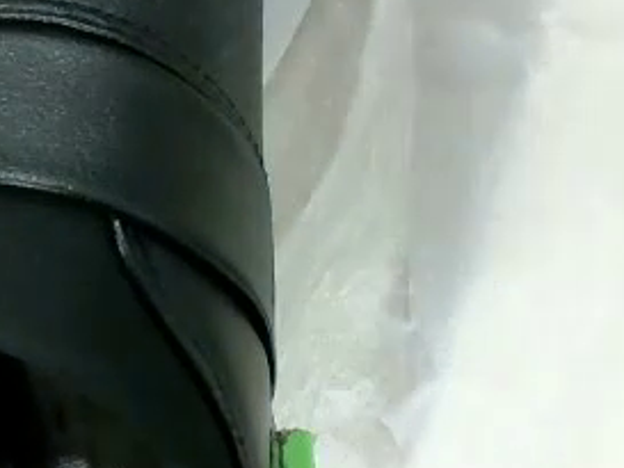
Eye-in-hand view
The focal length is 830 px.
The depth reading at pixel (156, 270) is ten centimetres.
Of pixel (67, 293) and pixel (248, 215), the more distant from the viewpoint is pixel (248, 215).
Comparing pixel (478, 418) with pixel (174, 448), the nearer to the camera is pixel (174, 448).
